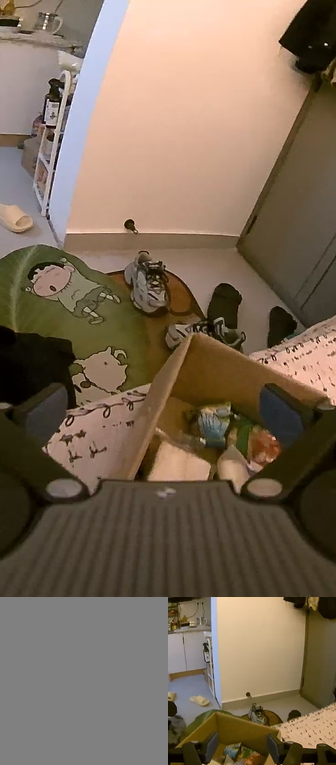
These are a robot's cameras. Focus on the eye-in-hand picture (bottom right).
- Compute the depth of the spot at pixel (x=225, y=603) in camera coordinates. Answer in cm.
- approx. 110.9cm
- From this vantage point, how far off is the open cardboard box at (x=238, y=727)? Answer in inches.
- approx. 12.3in
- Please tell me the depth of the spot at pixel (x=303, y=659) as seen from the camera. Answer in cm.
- approx. 160.2cm
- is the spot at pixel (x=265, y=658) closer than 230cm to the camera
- yes
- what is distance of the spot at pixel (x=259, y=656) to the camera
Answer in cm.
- approx. 138.8cm
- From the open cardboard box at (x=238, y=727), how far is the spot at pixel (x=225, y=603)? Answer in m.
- approx. 1.108m
